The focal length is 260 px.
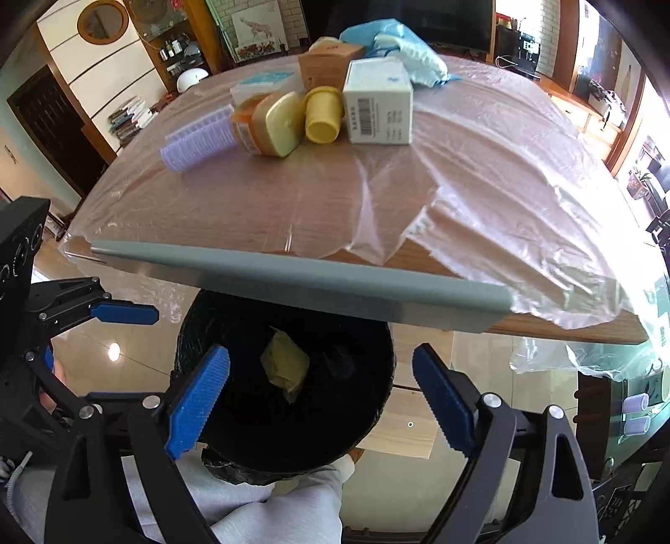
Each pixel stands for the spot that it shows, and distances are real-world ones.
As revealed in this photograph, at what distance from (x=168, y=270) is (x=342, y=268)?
10.3 centimetres

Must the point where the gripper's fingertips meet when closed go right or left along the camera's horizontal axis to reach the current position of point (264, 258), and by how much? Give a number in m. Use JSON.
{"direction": "left", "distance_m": 0.026}

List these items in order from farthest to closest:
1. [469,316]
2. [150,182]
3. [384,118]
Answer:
[150,182] > [384,118] > [469,316]

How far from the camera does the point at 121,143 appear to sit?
1.240m

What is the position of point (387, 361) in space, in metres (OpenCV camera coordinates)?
(0.056, 0.069, 0.212)

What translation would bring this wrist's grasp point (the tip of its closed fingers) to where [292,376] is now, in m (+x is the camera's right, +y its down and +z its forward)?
(-0.039, 0.081, 0.174)

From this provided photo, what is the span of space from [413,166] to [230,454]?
0.274m

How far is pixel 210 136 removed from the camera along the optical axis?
0.167m

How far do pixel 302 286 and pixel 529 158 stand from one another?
7.81 inches

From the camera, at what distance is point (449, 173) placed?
136mm

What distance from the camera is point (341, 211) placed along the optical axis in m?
0.135

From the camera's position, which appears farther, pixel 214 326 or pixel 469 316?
pixel 214 326

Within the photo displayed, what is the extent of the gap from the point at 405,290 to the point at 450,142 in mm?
135

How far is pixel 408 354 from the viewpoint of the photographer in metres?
0.432

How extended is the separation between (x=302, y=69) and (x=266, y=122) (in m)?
0.144

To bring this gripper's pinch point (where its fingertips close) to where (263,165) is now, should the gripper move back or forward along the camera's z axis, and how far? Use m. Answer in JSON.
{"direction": "forward", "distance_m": 0.038}

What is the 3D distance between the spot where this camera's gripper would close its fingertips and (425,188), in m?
0.107

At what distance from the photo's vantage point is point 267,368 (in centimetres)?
31.2

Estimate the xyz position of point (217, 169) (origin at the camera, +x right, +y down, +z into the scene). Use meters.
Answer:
(-0.083, -0.089, 0.178)

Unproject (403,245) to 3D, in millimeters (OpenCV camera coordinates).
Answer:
(36, -17, 111)

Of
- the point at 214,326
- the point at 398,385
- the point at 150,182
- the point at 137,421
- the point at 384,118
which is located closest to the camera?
the point at 137,421

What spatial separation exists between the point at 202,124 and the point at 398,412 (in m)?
0.477

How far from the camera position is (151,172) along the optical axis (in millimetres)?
209

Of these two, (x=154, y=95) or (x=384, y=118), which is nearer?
(x=384, y=118)

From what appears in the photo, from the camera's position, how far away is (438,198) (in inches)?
5.01

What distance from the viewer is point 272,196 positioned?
150mm

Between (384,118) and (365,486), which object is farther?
(365,486)
